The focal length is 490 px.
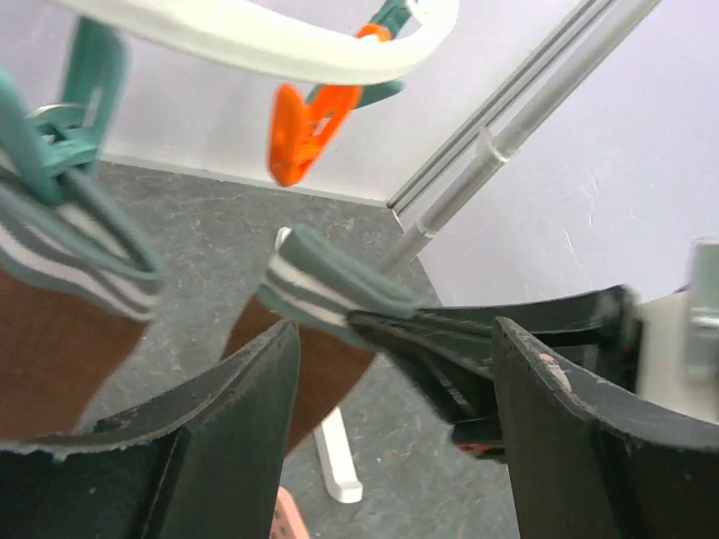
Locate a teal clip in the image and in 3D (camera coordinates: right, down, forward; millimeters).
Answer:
(41, 135), at (-81, -34, 130)

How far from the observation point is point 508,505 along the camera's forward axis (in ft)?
2.219

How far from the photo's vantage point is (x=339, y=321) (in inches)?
9.92

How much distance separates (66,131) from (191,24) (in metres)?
0.048

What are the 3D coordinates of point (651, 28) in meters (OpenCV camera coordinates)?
(0.423, -0.350, 0.666)

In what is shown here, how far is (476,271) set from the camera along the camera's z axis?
2.834ft

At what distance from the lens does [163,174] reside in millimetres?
661

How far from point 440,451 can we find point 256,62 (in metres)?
0.629

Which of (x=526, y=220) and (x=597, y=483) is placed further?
(x=526, y=220)

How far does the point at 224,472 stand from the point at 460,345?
0.499 ft

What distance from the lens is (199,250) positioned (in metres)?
0.622

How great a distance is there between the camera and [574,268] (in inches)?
29.03

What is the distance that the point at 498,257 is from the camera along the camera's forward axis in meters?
0.835

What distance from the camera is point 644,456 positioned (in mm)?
53

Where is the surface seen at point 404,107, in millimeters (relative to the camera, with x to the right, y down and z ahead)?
(75, -262, 781)

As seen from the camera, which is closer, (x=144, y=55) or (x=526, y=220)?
(x=144, y=55)

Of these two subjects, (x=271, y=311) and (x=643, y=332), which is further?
(x=271, y=311)

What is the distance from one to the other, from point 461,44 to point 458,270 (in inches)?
15.07
